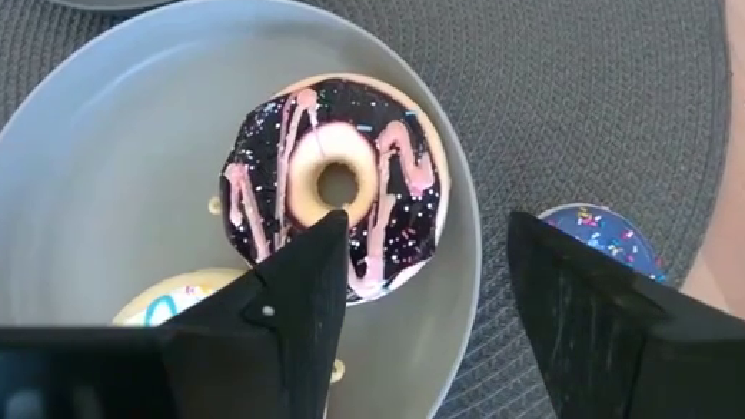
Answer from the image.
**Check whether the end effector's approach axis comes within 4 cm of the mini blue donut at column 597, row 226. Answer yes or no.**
No

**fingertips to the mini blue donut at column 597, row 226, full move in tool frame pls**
6.0 cm right / 2.1 cm down / 4.5 cm forward

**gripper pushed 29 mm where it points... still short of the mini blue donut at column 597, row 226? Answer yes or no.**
Yes

